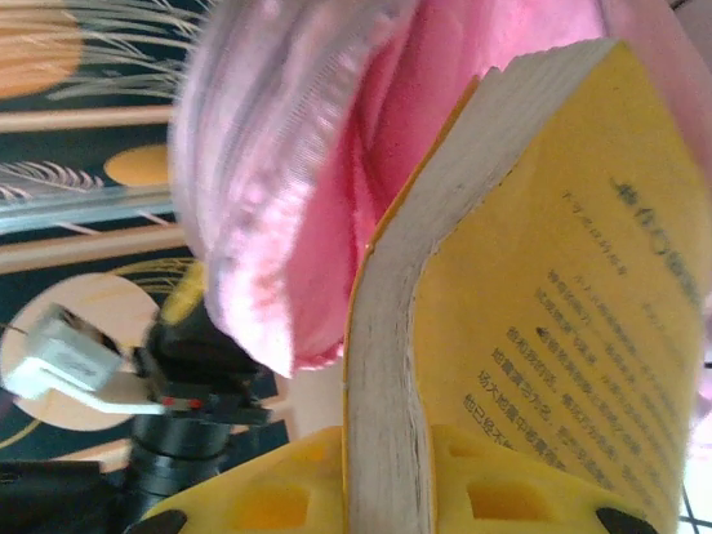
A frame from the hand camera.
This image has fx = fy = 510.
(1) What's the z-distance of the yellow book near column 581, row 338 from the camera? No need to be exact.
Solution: Looks like 15cm.
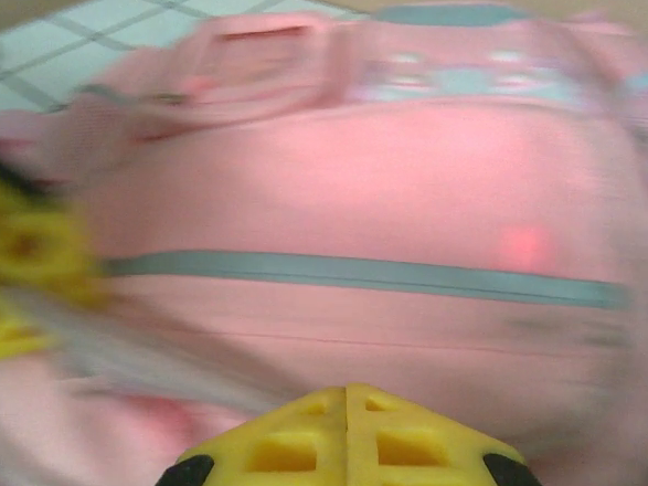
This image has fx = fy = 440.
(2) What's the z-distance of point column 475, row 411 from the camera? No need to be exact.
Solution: Looks like 12cm.
